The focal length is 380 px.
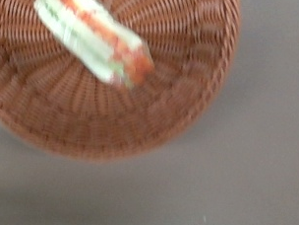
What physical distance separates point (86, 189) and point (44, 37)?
211 mm

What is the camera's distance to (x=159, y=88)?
455 mm

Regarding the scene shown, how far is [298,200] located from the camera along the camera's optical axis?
0.541 metres

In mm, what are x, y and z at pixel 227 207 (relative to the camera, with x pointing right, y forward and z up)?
(106, 537, -130)

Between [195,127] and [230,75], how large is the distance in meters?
0.078

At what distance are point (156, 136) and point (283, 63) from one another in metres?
0.176

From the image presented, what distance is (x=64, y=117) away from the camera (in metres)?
0.451

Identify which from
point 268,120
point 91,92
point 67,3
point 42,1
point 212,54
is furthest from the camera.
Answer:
point 268,120

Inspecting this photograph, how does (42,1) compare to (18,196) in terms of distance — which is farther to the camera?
(18,196)

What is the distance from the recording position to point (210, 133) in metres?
0.495

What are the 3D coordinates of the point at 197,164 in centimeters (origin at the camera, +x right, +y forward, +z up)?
(6.1, 50.9, -6.8)

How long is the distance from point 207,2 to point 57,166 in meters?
0.273

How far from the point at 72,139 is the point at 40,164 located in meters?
0.084

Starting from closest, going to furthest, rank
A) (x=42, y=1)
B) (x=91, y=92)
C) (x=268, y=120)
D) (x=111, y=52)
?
(x=111, y=52) → (x=42, y=1) → (x=91, y=92) → (x=268, y=120)

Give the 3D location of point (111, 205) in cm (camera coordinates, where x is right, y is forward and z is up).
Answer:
(-5.3, 52.2, -12.8)

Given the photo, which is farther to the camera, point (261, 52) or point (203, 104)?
point (261, 52)

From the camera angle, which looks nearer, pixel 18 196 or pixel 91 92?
pixel 91 92

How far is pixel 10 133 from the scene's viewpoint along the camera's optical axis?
0.472m

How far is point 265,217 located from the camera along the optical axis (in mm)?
547

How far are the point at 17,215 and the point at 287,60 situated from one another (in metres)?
0.405

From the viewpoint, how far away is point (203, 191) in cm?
52.5

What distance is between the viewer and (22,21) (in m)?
0.418

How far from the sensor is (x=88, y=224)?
1.736 ft
